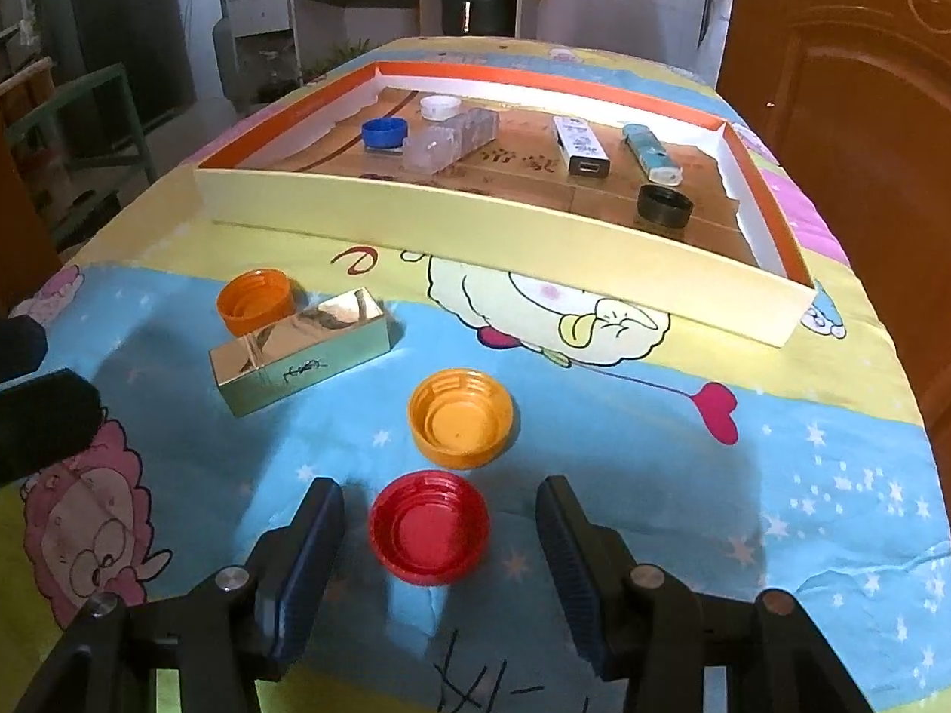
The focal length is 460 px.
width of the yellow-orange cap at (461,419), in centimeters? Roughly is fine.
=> 3 centimeters.
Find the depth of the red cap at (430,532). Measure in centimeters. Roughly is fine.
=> 12 centimeters.
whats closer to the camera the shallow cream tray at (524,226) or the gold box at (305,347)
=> The gold box.
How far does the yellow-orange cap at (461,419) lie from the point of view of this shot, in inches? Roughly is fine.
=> 6 inches.
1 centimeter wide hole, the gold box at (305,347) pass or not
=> No.
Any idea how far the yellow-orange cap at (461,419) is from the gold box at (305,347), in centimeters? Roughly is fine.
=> 5 centimeters.
